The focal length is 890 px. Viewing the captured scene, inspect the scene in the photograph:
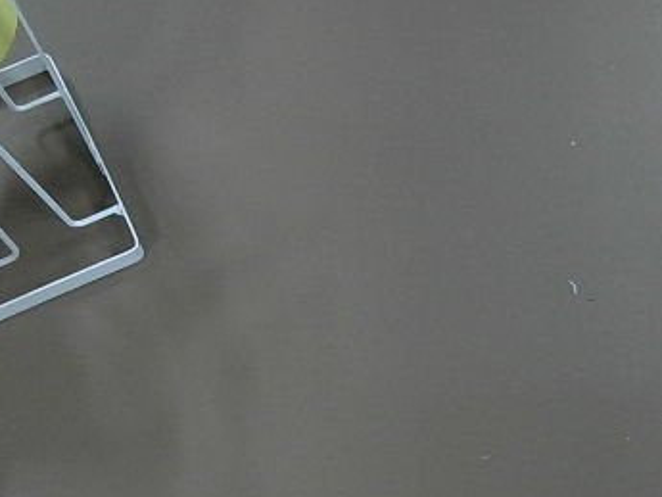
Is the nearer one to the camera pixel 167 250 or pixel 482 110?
pixel 167 250

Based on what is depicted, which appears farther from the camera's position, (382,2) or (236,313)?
(382,2)

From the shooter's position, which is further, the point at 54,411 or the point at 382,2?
the point at 382,2

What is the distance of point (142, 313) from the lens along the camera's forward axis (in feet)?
1.538

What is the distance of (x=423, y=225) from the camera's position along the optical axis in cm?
49.0

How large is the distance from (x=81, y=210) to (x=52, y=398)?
0.104 metres

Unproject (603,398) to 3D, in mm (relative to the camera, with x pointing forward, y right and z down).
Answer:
(452, 141, 77)

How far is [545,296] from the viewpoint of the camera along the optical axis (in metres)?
0.474

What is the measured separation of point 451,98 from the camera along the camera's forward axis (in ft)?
1.709

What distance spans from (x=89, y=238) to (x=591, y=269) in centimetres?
27.1

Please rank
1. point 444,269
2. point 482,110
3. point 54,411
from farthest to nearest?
point 482,110, point 444,269, point 54,411

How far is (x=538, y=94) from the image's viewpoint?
522 mm

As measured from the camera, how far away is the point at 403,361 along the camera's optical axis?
1.507 feet

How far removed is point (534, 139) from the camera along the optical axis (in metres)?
0.511

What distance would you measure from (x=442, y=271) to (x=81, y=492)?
21.6 centimetres

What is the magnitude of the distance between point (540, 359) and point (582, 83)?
0.172 metres

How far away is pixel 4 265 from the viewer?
0.478 meters

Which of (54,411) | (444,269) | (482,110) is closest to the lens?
(54,411)

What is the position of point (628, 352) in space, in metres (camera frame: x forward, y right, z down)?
(0.462, 0.157, 0.054)

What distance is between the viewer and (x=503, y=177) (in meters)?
0.501

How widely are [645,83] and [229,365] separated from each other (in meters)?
0.292

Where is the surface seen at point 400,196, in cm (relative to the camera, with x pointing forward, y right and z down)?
(49.6, 3.8, -2.8)

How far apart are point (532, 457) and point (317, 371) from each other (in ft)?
0.386
